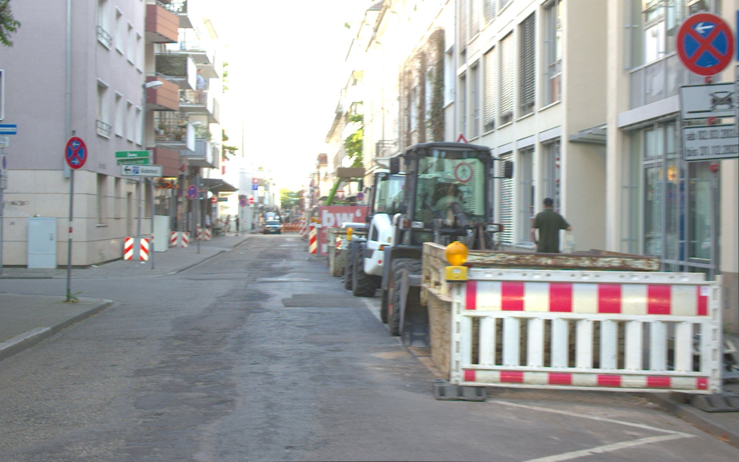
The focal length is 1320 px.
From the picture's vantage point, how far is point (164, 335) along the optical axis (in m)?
16.9

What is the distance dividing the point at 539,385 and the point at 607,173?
16.6 metres

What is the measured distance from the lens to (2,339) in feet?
51.0

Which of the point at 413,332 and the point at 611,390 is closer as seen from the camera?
the point at 611,390

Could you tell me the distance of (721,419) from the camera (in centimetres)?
1007

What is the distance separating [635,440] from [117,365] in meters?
6.31

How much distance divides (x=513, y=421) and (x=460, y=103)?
133 ft

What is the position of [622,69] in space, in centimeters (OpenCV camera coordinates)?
(537, -326, 2771)

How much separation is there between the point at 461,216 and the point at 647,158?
21.0 ft

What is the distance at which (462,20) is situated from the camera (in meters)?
49.0

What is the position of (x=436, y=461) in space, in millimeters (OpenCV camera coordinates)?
(415, 1391, 7858)

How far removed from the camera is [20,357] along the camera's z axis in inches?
580

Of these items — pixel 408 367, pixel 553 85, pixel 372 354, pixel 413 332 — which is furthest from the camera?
pixel 553 85

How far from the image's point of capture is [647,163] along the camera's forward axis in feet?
76.3

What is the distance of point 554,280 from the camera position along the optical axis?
36.0 ft

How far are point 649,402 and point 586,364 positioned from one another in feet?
3.49

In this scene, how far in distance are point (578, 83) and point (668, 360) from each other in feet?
49.5

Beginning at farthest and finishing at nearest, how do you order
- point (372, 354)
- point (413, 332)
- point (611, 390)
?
1. point (413, 332)
2. point (372, 354)
3. point (611, 390)

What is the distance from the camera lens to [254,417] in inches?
381

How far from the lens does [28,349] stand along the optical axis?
622 inches

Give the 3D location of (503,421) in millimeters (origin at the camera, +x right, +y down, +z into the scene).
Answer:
(995, 1413, 9627)

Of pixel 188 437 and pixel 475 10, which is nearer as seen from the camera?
pixel 188 437

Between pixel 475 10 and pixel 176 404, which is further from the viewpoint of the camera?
pixel 475 10
